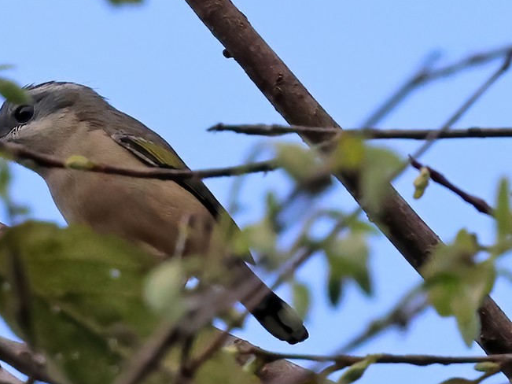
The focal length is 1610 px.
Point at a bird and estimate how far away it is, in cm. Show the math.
Position in the image: (130, 197)
Edge pixels: (5, 101), (305, 330)
Apparent size = sqrt((305 - 5)^2 + (330 - 101)^2) = 377 px
Actual size ≈ 14.3 cm
Distance = focal length * actual size / apparent size = 1610 * 14.3 / 377 = 61.1 cm
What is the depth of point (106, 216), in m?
0.60
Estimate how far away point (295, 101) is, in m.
0.47
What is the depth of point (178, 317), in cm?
28.3
